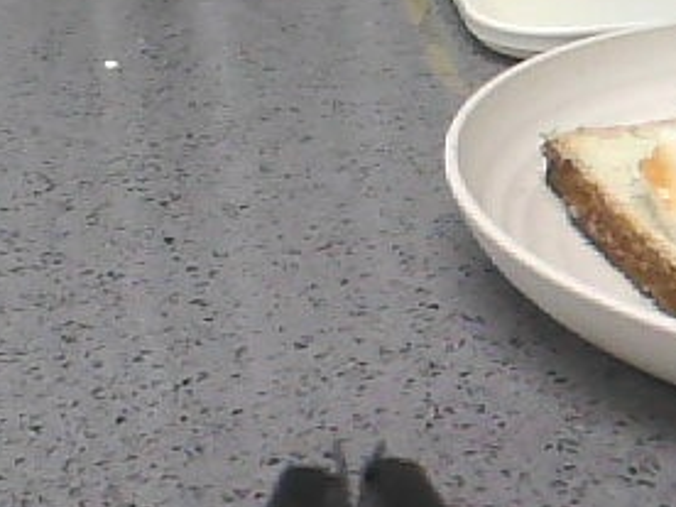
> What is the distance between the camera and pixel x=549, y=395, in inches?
about 9.6 inches
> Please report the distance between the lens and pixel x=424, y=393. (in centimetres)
about 24.6 centimetres
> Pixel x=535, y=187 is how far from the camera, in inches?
about 12.3 inches
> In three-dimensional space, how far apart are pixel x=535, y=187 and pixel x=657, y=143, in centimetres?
about 3.2 centimetres
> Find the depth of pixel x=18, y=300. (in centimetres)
about 28.9 centimetres
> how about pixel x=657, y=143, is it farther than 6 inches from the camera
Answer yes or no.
yes
